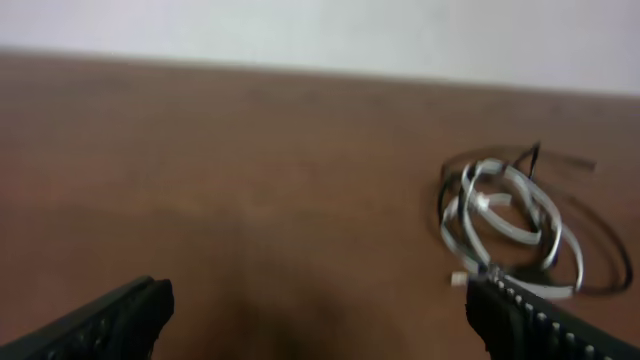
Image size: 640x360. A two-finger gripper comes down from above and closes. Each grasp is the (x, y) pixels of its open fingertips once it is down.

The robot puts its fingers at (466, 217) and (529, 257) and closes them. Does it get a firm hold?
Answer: No

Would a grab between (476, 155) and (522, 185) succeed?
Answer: No

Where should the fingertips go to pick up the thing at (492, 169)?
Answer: [[451, 180], [481, 197]]

